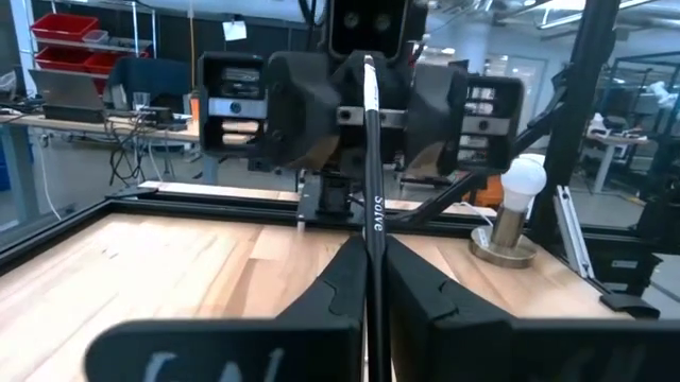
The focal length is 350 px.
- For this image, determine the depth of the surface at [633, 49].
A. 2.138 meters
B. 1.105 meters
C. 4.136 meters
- C
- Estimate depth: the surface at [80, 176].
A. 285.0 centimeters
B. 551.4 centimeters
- A
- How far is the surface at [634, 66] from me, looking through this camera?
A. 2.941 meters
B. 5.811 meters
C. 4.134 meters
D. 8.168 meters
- C
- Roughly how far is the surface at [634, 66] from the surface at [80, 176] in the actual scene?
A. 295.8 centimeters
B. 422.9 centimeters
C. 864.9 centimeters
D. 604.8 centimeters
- D
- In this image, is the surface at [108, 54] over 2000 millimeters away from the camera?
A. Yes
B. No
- A
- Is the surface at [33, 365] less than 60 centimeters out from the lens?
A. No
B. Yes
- B
